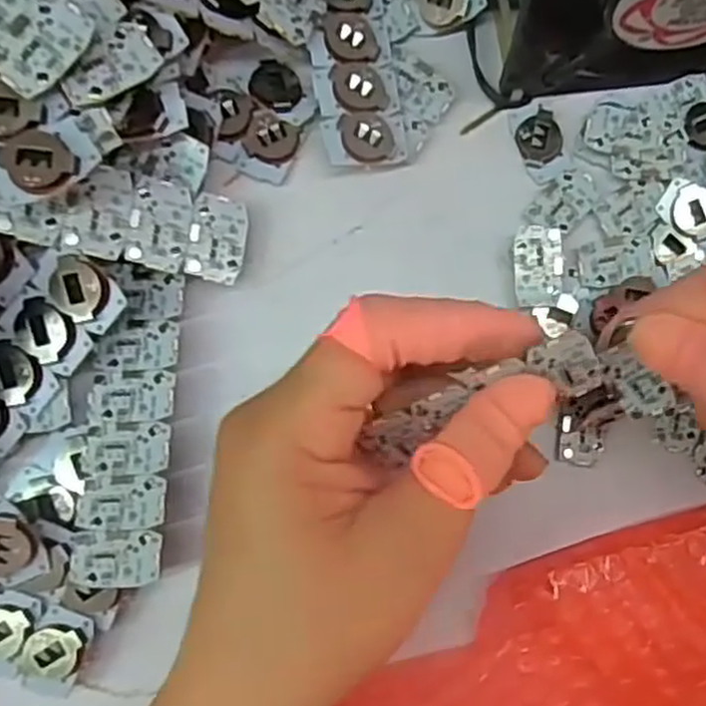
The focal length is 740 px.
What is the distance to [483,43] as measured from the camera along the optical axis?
0.290 m

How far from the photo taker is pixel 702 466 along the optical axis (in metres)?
0.263

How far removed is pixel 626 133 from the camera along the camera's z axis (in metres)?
0.281

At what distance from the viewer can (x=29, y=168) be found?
10.03 inches

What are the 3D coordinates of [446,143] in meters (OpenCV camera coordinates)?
(0.039, -0.079, 0.294)

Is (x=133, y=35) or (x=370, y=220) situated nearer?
(x=133, y=35)

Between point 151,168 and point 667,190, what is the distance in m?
0.186

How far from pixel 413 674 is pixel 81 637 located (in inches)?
4.40

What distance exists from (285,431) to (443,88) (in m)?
0.165

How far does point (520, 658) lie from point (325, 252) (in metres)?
0.167

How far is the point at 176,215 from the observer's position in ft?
0.924

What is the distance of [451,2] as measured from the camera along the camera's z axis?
0.289m

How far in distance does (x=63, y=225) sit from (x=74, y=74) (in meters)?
0.046

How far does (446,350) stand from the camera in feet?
0.652

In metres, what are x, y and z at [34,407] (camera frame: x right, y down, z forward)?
(-0.099, 0.021, 0.277)

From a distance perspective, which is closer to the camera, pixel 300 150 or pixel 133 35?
pixel 133 35

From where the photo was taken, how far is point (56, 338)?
27.3cm

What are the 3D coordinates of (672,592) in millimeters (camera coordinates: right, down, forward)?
(113, 85, 238)

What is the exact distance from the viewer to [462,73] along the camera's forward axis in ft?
0.966

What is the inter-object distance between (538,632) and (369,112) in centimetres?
19.9
